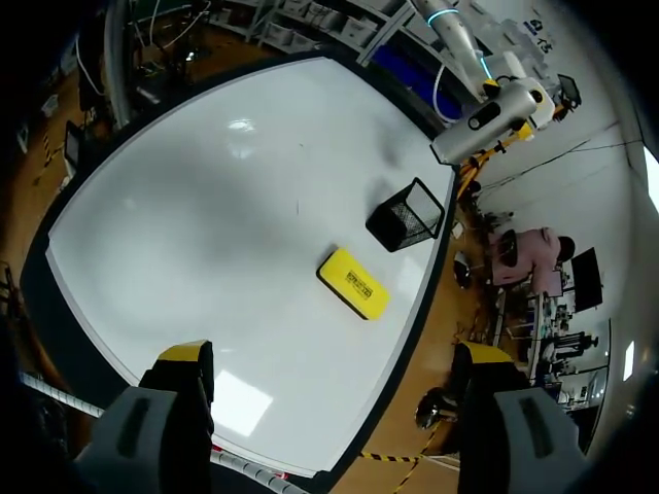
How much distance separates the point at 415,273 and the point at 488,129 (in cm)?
28.3

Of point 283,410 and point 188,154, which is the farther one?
point 188,154

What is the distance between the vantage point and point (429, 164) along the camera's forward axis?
0.54 metres

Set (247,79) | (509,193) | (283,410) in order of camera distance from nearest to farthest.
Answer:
(283,410) < (247,79) < (509,193)

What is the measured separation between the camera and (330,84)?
1.467 feet

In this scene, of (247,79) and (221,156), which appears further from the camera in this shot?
(247,79)

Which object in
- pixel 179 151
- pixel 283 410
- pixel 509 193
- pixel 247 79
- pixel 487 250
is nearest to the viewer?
pixel 283 410

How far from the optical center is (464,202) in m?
2.22

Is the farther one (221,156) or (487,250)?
(487,250)

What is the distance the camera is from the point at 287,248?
0.29 metres

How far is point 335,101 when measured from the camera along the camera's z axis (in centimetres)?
43.1

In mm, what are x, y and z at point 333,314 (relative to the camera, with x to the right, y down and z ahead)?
(-2, 86, 293)

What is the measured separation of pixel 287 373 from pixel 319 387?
0.165 ft

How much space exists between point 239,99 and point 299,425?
0.56 meters

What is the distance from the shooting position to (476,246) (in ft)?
6.95

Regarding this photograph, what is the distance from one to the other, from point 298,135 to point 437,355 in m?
1.71

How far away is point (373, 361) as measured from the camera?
300 mm

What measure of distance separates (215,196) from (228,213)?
33 mm

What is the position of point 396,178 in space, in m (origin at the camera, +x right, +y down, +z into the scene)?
(0.136, -0.161, 0.442)

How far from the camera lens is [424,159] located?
53.6 centimetres

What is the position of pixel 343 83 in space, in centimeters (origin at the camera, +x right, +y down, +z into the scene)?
(2.4, -47.3, 47.5)

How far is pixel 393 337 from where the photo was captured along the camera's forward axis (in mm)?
329

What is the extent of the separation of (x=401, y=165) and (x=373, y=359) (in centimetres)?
41.6
